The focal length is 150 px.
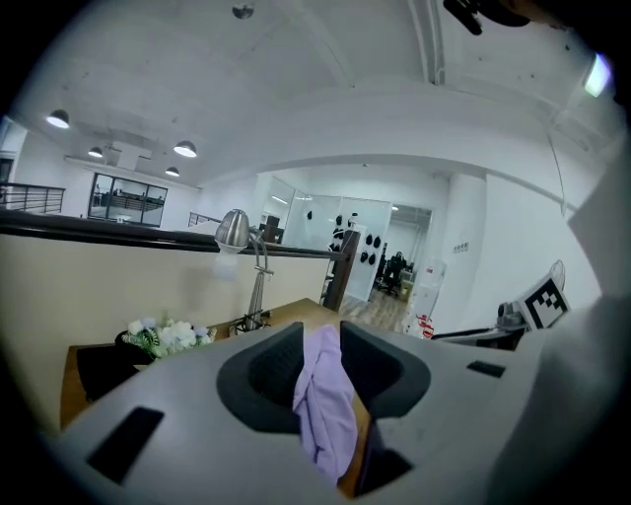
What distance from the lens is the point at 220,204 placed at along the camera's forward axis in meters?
3.714

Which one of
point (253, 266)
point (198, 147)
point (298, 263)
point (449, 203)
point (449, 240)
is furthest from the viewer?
point (198, 147)

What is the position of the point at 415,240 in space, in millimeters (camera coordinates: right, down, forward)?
(2688, -283, 3730)

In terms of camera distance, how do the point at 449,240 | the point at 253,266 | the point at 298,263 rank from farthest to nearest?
the point at 449,240, the point at 298,263, the point at 253,266

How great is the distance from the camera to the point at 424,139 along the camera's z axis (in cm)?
113.0

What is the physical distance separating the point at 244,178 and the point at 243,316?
3.694 meters

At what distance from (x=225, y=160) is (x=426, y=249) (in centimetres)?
516.7

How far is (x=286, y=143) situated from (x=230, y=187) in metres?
2.310

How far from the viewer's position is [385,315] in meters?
2.703

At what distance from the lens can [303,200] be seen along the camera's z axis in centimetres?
434.3

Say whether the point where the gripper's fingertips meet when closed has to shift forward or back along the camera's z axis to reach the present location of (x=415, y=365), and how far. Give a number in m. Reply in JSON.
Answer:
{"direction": "back", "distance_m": 0.067}

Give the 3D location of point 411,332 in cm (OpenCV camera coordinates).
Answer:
(109.7, 98.3, 146.9)

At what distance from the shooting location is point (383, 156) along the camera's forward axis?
55.16 inches

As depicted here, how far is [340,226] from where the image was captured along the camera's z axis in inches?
148.04

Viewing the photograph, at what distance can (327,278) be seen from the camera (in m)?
1.306

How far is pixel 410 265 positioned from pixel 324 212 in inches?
112.43

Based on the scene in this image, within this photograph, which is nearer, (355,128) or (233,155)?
(355,128)

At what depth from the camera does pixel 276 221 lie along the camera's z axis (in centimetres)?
236.3

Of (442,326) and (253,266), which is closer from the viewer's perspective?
(253,266)

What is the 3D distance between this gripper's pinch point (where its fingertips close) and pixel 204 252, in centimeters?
42.2

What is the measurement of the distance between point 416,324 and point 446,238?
177.8 centimetres

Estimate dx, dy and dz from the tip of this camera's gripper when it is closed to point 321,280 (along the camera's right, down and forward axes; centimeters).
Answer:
(1.1, 15.5, 89.7)

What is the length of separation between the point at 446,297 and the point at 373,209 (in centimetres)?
245.9

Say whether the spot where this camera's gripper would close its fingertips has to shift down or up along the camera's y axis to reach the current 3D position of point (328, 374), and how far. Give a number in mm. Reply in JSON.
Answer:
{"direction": "down", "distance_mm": 298}

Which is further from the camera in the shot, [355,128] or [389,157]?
[355,128]

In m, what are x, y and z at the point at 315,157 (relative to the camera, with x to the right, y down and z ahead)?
(-0.043, -1.263, 1.826)

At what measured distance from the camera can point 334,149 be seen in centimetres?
168.6
